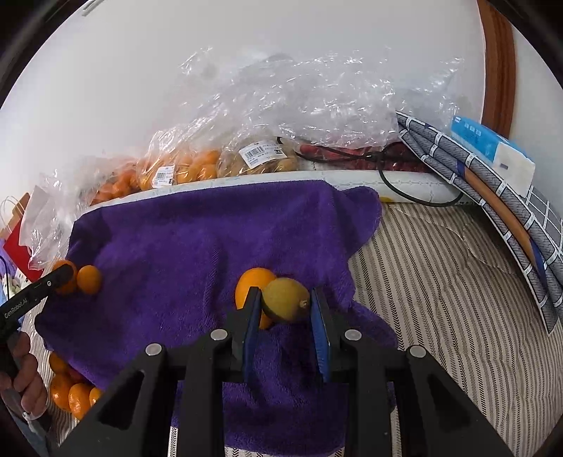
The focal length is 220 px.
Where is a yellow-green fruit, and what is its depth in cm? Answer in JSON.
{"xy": [286, 304], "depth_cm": 10.2}
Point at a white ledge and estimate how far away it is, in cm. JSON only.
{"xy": [352, 176], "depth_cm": 21.2}
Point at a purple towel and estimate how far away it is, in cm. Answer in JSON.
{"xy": [197, 246], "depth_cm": 20.1}
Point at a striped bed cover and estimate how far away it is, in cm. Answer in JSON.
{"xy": [440, 281], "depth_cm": 14.9}
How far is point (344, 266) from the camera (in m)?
0.12
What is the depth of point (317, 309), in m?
0.10
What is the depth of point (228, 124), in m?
0.29
